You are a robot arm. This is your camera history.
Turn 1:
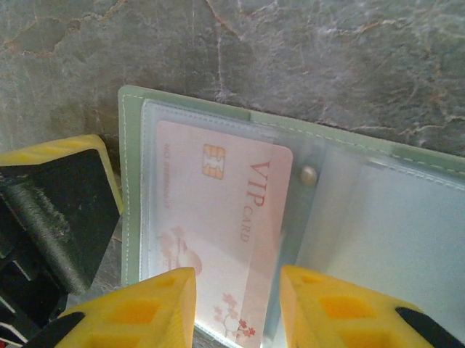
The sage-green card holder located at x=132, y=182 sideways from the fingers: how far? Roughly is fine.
Left by 49 millimeters.
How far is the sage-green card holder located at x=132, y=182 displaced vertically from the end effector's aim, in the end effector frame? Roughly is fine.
Up by 9 millimeters.
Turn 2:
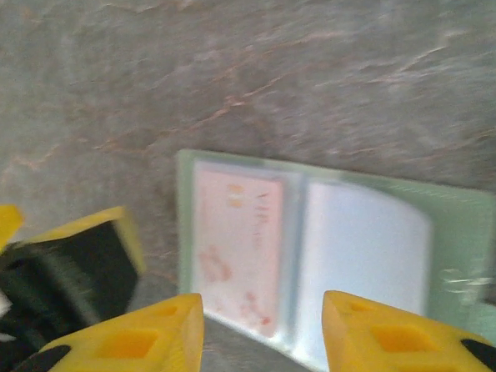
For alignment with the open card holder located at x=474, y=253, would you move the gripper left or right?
Right.
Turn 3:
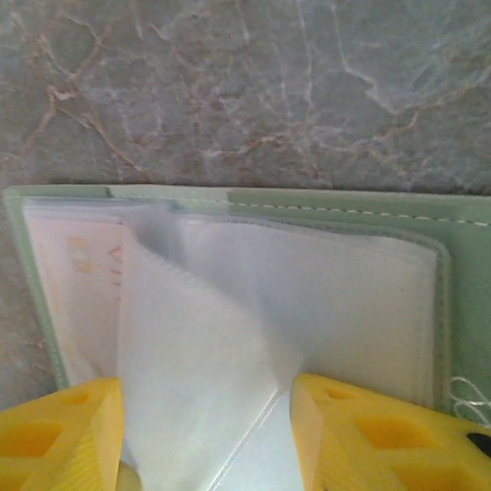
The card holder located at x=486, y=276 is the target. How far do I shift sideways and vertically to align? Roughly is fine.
Right by 47 millimeters, then up by 39 millimeters.
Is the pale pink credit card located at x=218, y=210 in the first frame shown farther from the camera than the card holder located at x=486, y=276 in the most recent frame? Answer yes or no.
Yes.
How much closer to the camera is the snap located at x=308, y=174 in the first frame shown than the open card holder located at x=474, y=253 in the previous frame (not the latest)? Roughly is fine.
30 millimeters.
